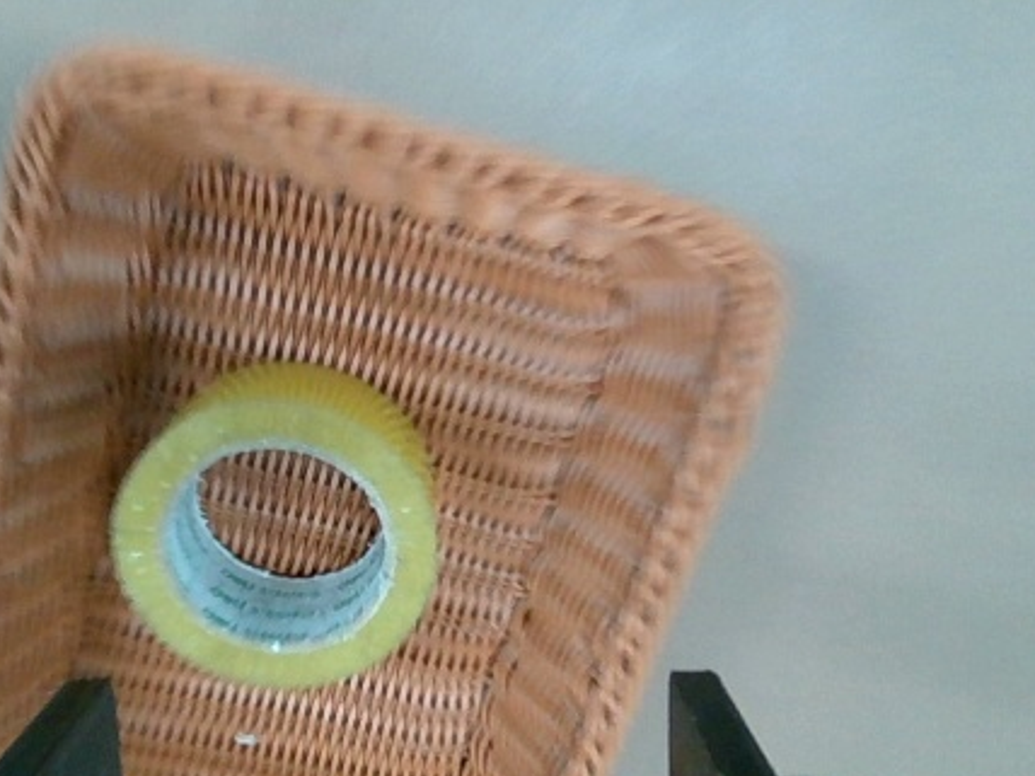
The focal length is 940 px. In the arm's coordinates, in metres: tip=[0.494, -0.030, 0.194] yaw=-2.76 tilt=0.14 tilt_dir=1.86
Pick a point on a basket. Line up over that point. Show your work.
Basket: pixel (571, 327)
Spot straight below the gripper: (427, 385)
Gap right in the picture ≈ 0.052 m
Gap up in the picture ≈ 0.022 m
Picture right, in the arm's axes = (cos(yaw), sin(yaw)) = (cos(-2.76), sin(-2.76)) = (-0.928, -0.372)
Picture up, in the arm's axes = (-sin(yaw), cos(yaw)) = (0.372, -0.928)
Move = gap right × picture right + gap up × picture up = 0.052 × (-0.928, -0.372) + 0.022 × (0.372, -0.928) = (-0.040, -0.040) m
Goal = tip + move = (0.494, -0.030) + (-0.040, -0.040) = (0.454, -0.070) m
Length of the move = √((-0.040)² + (-0.040)²) = 0.057 m
Lined up already (within 0.02 m)? 0.057 ≥ 0.02, so no
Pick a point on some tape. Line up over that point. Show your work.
Tape: pixel (252, 624)
Spot straight below the gripper: (427, 385)
Gap right in the picture ≈ -0.064 m
Gap up in the picture ≈ -0.081 m
Picture right, in the arm's axes = (cos(yaw), sin(yaw)) = (cos(-2.76), sin(-2.76)) = (-0.928, -0.372)
Picture up, in the arm's axes = (-sin(yaw), cos(yaw)) = (0.372, -0.928)
Move = gap right × picture right + gap up × picture up = -0.064 × (-0.928, -0.372) + (-0.081) × (0.372, -0.928) = (0.029, 0.099) m
Goal = tip + move = (0.494, -0.030) + (0.029, 0.099) = (0.523, 0.069) m
Length of the move = √(0.029² + 0.099²) = 0.103 m
Lined up already (within 0.02 m)? 0.103 ≥ 0.02, so no
